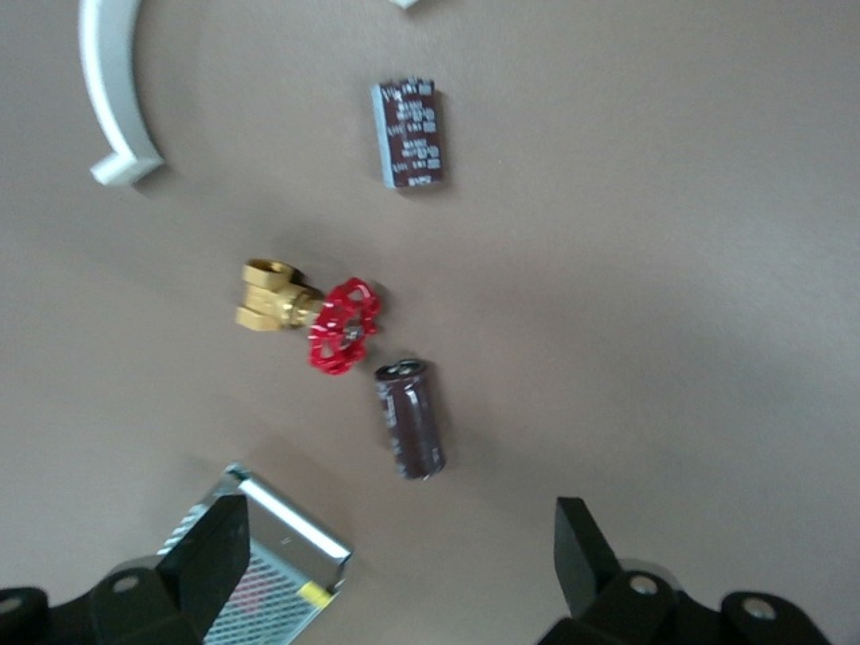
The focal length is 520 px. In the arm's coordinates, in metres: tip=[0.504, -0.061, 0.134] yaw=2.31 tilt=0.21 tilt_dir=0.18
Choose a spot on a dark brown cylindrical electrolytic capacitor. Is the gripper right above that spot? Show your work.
Dark brown cylindrical electrolytic capacitor: pixel (401, 382)
Where the gripper would land: (443, 372)
Gap right in the image ≈ -0.020 m
Gap up in the image ≈ 0.003 m
Image right, in the arm's axes = (cos(yaw), sin(yaw)) = (cos(2.31), sin(2.31)) = (-0.674, 0.739)
Image up, in the arm's axes = (-sin(yaw), cos(yaw)) = (-0.739, -0.674)
Move = gap right × image right + gap up × image up = -0.020 × (-0.674, 0.739) + 0.003 × (-0.739, -0.674) = (0.011, -0.017) m
Target = tip + move = (0.504, -0.061) + (0.011, -0.017) = (0.515, -0.078) m
Length of the move = √(0.011² + (-0.017)²) = 0.02025 m
Lined up (within 0.02 m)? 0.02025 ≥ 0.02, so no
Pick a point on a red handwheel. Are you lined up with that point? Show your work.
Red handwheel: pixel (341, 328)
Where the gripper would land: (443, 372)
Gap right in the image ≈ -0.044 m
Gap up in the image ≈ 0.038 m
Image right, in the arm's axes = (cos(yaw), sin(yaw)) = (cos(2.31), sin(2.31)) = (-0.674, 0.739)
Image up, in the arm's axes = (-sin(yaw), cos(yaw)) = (-0.739, -0.674)
Move = gap right × image right + gap up × image up = -0.044 × (-0.674, 0.739) + 0.038 × (-0.739, -0.674) = (0.002, -0.058) m
Target = tip + move = (0.504, -0.061) + (0.002, -0.058) = (0.506, -0.119) m
Length of the move = √(0.002² + (-0.058)²) = 0.058 m
Lined up (within 0.02 m)? 0.058 ≥ 0.02, so no
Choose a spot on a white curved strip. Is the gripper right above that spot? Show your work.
White curved strip: pixel (105, 34)
Where the gripper would land: (443, 372)
Gap right in the image ≈ -0.158 m
Gap up in the image ≈ 0.177 m
Image right, in the arm's axes = (cos(yaw), sin(yaw)) = (cos(2.31), sin(2.31)) = (-0.674, 0.739)
Image up, in the arm's axes = (-sin(yaw), cos(yaw)) = (-0.739, -0.674)
Move = gap right × image right + gap up × image up = -0.158 × (-0.674, 0.739) + 0.177 × (-0.739, -0.674) = (-0.024, -0.236) m
Target = tip + move = (0.504, -0.061) + (-0.024, -0.236) = (0.480, -0.297) m
Length of the move = √((-0.024)² + (-0.236)²) = 0.237 m
Lined up (within 0.02 m)? 0.237 ≥ 0.02, so no
